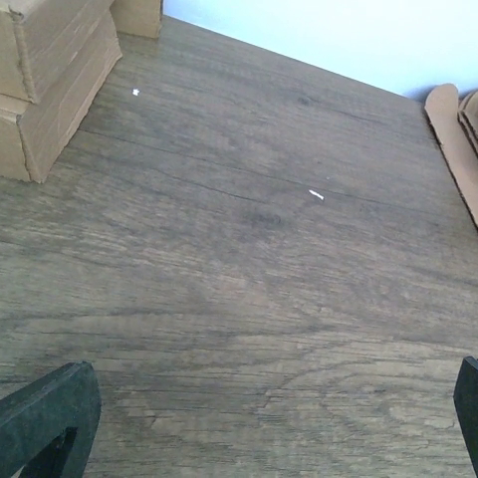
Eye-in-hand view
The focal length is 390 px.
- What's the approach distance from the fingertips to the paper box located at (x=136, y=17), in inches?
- approx. 14.6 in
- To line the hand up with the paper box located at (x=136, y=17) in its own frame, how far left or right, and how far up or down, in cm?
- left by 13.8 cm, then up by 11.3 cm
